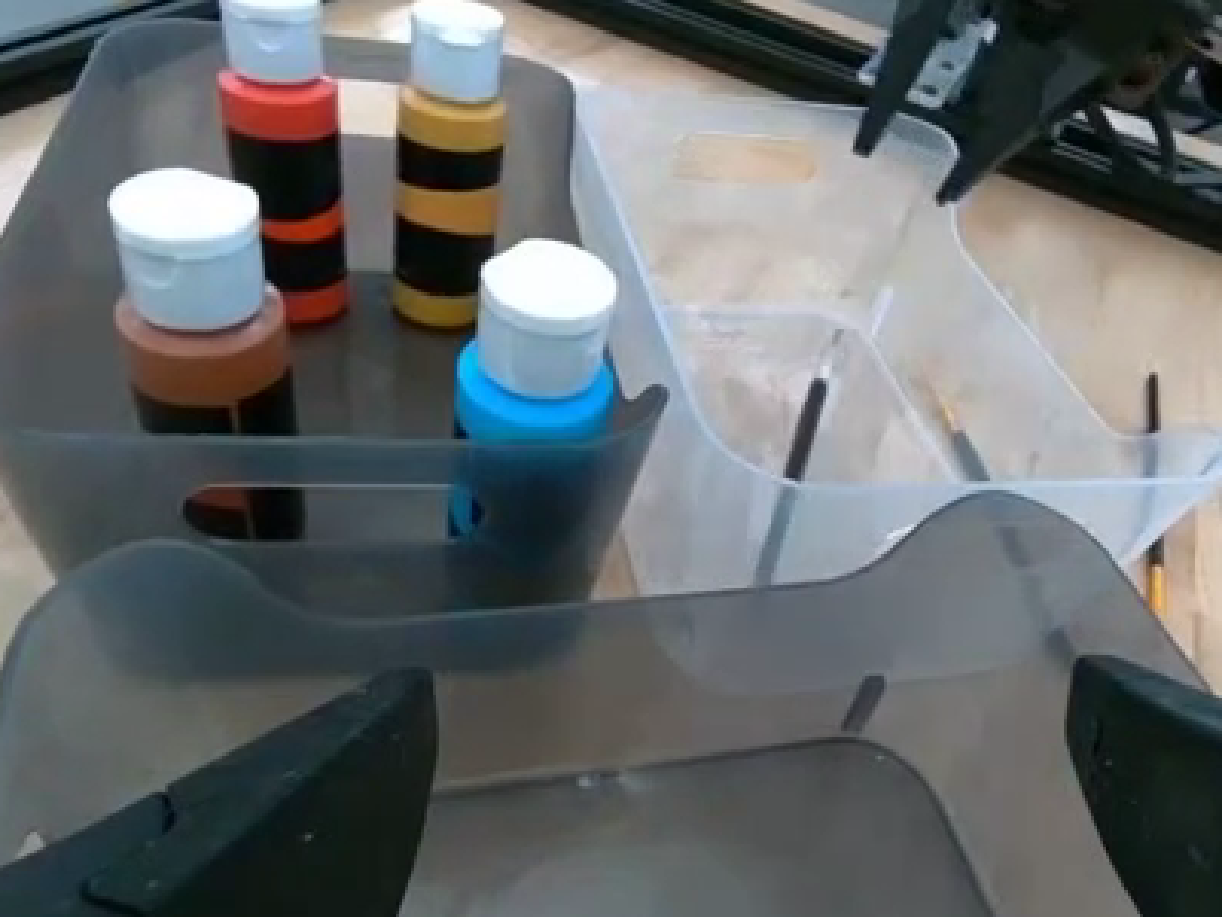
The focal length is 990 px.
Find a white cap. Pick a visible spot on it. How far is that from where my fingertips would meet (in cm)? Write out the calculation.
Where the fingertips would meet: at (748, 701), depth ≈ 11.0 cm
White cap: at (178, 208), depth ≈ 19.6 cm
Ahead = object depth − fingertip depth = 19.6 − 11.0 = 8.6 cm
Right of the fingertips ≈ -10.5 cm
Down from the fingertips ≈ -8.3 cm
Distance = √(ahead² + right² + down²) = √(8.6² + (-10.5)² + (-8.3)²) = 15.9 cm
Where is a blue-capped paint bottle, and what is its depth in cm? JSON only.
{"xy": [531, 379], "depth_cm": 20.7}
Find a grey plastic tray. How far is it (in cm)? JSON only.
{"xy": [95, 479], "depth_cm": 19.2}
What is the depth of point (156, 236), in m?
0.189
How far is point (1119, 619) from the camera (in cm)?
21.3
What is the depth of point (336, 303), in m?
0.349
